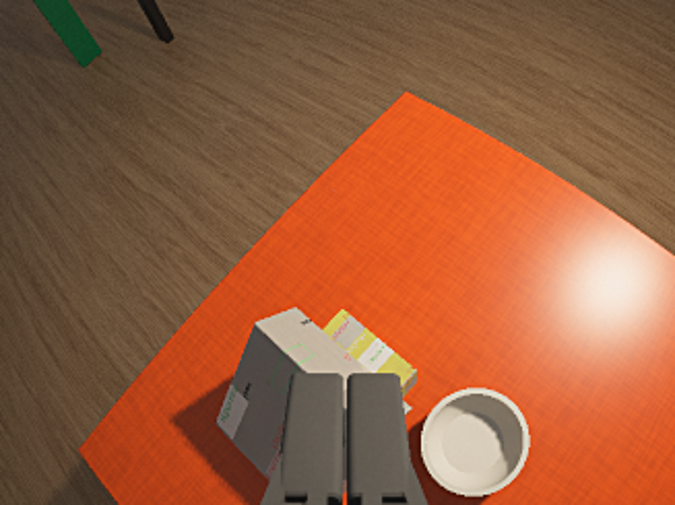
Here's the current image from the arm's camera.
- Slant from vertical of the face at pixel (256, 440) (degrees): 49
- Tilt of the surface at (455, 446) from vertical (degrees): 90
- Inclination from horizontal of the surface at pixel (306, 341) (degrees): 49
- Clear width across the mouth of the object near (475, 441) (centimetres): 7.4
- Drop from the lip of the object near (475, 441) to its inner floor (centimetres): 2.2
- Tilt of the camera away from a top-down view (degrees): 27
